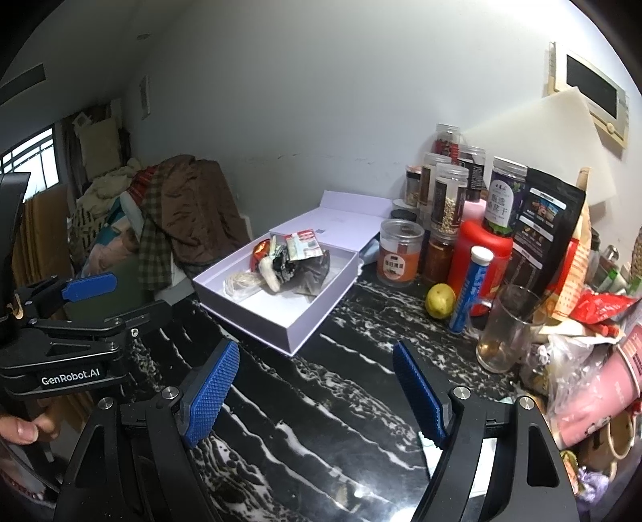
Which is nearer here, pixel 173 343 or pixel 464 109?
pixel 173 343

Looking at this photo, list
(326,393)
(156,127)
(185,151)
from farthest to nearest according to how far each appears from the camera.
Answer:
(156,127) > (185,151) > (326,393)

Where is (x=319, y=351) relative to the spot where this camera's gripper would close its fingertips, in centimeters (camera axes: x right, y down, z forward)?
(0.2, 7.5, 22.0)

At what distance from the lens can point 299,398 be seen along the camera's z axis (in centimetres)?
28.5

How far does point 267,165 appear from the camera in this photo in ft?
2.778

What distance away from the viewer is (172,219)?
2.550 feet

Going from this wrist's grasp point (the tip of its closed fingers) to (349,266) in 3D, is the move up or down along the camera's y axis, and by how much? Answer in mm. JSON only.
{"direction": "up", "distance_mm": 50}

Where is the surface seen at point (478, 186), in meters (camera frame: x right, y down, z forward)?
(0.308, -0.169, 0.378)

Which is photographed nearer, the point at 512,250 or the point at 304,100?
the point at 512,250

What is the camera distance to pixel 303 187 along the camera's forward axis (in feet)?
2.617

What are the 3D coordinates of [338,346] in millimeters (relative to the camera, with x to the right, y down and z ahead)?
(31, 106, 355)

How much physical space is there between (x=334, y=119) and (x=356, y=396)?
0.677 m

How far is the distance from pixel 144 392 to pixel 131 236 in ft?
3.044

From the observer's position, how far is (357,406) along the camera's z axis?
0.271 meters

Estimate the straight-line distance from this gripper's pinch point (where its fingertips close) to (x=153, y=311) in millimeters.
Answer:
108

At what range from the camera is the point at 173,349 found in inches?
13.56

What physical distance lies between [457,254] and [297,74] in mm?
692

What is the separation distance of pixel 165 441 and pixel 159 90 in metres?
1.989

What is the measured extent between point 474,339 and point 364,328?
19.2 cm

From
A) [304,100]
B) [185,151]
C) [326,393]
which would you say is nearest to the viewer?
[326,393]

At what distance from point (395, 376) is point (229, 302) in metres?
0.267

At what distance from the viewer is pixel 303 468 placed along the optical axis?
0.675 ft

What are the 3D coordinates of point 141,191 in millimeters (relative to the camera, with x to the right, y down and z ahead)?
(-662, -312, 719)

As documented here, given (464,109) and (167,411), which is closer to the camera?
(167,411)

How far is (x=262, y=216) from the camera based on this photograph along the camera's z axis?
3.284 feet

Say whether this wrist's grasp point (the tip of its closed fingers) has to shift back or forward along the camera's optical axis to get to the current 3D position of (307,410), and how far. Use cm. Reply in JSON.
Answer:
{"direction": "forward", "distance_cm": 14.0}

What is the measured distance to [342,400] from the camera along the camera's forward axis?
0.917 ft
